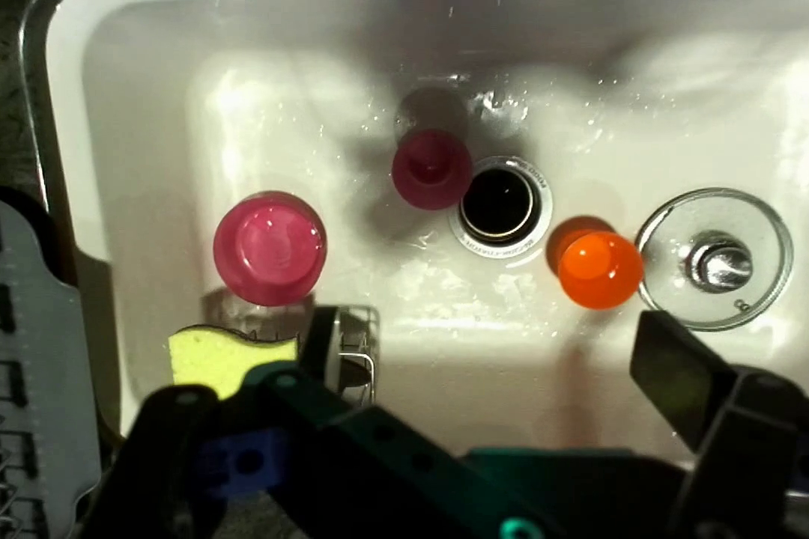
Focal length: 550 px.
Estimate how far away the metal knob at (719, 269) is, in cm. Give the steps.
Real span ≈ 6.1 cm
Edge pixels: (719, 232), (719, 293)
Apparent span = 293 − 232 = 61 px
Distance = focal length × real span ÷ apparent span = 550 × 6.1 ÷ 61 = 55.0 cm
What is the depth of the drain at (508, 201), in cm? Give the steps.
Real span ≈ 10.9 cm
Edge pixels: (483, 255), (527, 163)
Apparent span = √((527 − 483)² + (255 − 163)²) = 102 px
Distance = focal length × real span ÷ apparent span = 550 × 10.9 ÷ 102 = 58.8 cm
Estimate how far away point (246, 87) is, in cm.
59.7
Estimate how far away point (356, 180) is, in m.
0.611
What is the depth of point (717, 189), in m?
0.558
